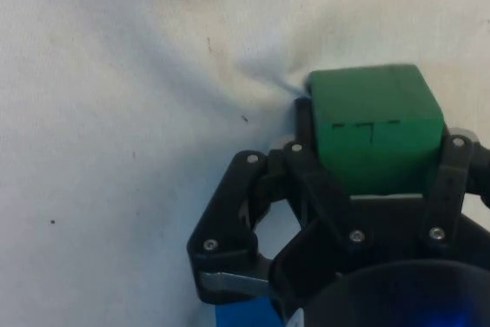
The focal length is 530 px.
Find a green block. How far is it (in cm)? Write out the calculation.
Pixel: (379, 120)
Endpoints: (315, 135), (443, 126)
Apparent span = sqrt((443 - 315)^2 + (135 - 126)^2) = 128 px
Physical span ≈ 4.7 cm
Distance = focal length * physical span / apparent span = 530 * 4.7 / 128 = 19.5 cm
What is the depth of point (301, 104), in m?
0.232
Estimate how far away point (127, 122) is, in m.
0.245
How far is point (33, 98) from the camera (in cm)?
23.3
